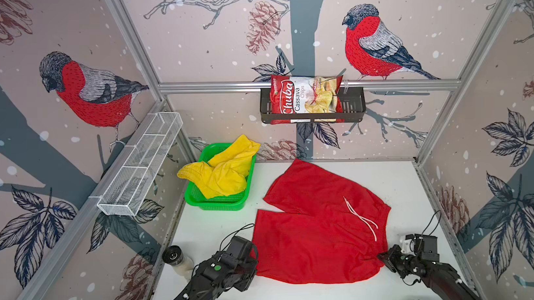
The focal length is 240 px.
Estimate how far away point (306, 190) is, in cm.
110.5
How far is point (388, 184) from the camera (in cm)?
113.8
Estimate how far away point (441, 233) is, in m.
0.972
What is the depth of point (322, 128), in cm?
114.8
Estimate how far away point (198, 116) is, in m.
1.076
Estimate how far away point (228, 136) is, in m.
1.149
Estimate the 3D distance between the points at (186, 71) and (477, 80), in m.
1.100
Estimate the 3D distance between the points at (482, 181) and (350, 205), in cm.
47.8
